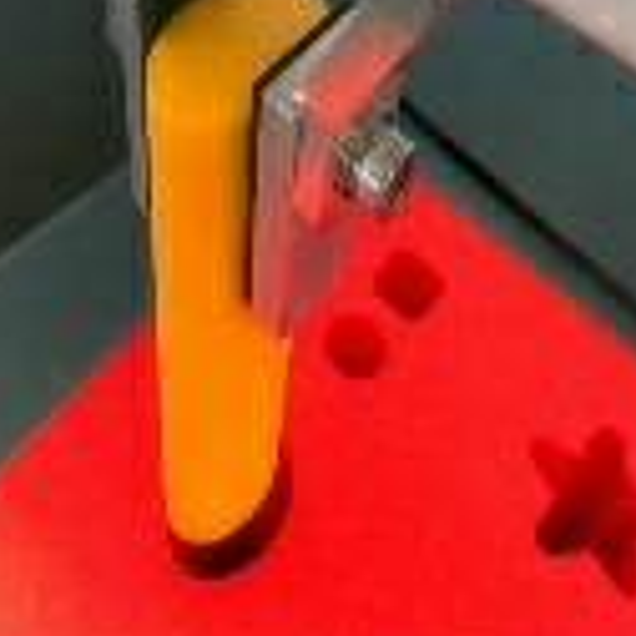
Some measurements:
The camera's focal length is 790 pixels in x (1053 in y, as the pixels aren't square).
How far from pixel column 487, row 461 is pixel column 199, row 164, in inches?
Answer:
Around 4.7 inches.
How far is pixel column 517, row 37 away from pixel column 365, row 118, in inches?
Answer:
It's about 9.4 inches.
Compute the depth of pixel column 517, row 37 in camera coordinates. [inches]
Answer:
The camera is 13.1 inches from pixel column 517, row 37.
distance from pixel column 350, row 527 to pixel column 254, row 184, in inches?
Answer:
They're about 3.7 inches apart.
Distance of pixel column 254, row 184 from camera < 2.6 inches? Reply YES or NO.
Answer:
NO
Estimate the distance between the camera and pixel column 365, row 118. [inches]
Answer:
It's 4.6 inches away.
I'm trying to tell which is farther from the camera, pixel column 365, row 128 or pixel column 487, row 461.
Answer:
I think pixel column 487, row 461.
